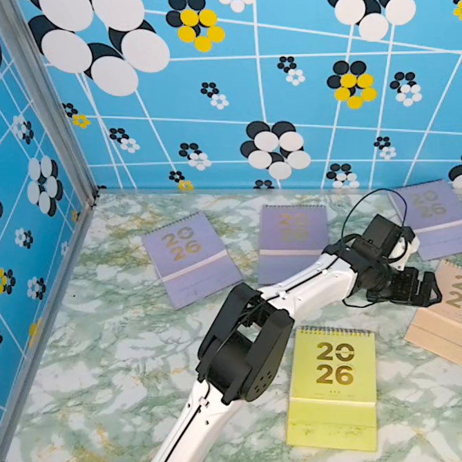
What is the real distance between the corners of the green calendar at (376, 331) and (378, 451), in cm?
21.0
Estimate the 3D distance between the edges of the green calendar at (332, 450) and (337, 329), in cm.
21.2
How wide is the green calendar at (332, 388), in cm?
15.5
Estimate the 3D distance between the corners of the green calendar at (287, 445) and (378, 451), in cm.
15.3
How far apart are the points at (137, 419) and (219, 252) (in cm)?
37.6
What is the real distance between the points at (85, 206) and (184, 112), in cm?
38.0
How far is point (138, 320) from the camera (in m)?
1.015
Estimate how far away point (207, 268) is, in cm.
109.0
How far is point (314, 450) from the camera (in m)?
0.854
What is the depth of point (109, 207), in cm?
120.0
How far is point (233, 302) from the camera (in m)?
0.648
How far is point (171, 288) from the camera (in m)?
1.054
